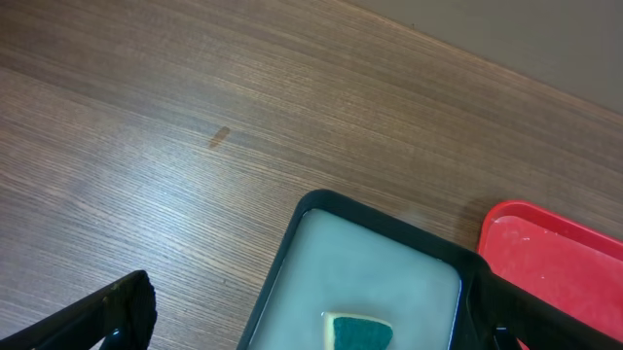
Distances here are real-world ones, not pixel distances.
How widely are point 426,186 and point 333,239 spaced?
0.124 m

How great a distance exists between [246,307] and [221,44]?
297 millimetres

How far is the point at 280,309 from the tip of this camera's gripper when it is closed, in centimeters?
20.3

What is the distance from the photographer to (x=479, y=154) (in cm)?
37.3

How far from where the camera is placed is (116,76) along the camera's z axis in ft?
1.124

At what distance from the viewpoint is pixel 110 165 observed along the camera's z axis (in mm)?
306

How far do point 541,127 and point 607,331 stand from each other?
23.4cm

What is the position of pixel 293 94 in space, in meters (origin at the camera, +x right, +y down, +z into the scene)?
(-0.021, -0.094, 0.365)

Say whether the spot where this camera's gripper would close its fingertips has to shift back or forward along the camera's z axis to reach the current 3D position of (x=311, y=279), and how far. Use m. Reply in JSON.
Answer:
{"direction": "forward", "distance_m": 0.196}

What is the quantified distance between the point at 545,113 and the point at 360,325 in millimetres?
365

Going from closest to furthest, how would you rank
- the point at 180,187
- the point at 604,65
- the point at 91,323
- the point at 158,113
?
the point at 91,323 → the point at 180,187 → the point at 158,113 → the point at 604,65

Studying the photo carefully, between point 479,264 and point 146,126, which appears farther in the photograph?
point 146,126

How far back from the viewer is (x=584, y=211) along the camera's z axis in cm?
36.5

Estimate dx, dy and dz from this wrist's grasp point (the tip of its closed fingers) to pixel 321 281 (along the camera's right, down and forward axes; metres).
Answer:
(0.010, 0.064, 0.197)

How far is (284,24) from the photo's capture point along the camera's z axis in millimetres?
402

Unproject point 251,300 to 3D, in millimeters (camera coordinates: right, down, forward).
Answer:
(-54, 112, 281)

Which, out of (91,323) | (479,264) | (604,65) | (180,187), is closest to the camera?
(91,323)

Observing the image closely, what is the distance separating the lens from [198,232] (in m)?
0.295

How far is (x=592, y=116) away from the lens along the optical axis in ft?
1.379

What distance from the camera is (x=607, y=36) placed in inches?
13.63

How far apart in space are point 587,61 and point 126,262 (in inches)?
21.71

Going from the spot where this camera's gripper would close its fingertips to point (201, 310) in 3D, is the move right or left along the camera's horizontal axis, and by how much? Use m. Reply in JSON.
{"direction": "left", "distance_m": 0.095}

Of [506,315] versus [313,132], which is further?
[313,132]

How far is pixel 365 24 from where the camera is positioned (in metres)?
0.421

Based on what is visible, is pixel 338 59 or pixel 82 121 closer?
pixel 82 121

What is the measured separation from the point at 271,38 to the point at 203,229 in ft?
0.808

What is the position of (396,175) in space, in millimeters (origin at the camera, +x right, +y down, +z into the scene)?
(93, 0, 347)
